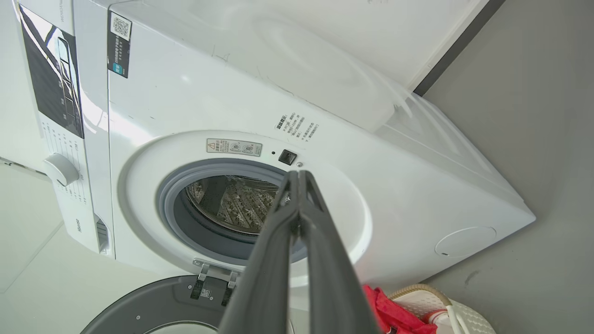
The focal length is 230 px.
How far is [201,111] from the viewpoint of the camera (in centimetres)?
28.0

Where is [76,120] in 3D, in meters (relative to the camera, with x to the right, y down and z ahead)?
(-0.305, -0.062, 0.307)

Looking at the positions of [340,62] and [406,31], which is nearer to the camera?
[340,62]

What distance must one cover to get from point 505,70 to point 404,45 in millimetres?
304

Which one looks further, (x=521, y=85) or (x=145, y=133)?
(x=521, y=85)

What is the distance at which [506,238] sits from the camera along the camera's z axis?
44.6 centimetres

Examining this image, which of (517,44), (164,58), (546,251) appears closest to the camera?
(164,58)

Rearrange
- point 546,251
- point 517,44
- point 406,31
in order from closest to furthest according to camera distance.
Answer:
point 546,251, point 517,44, point 406,31

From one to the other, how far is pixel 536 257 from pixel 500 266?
0.216 ft

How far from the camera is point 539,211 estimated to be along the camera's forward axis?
1.352 ft

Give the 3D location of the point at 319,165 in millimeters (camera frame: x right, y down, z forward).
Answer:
(37, 1, 350)

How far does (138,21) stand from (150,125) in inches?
4.93

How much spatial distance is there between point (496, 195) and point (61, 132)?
0.695 metres

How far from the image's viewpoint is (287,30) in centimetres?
52.7

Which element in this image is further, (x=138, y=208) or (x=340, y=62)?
(x=340, y=62)

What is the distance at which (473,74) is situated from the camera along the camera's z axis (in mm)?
672

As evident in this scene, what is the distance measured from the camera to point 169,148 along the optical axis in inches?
13.51

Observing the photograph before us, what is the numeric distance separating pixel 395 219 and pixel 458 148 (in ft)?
0.755

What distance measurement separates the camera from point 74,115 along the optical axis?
0.303 meters

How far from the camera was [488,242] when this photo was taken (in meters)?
0.438

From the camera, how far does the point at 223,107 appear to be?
0.903ft

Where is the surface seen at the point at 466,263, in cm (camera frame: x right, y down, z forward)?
(38.5, 22.2, 49.9)

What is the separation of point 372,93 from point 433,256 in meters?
0.366
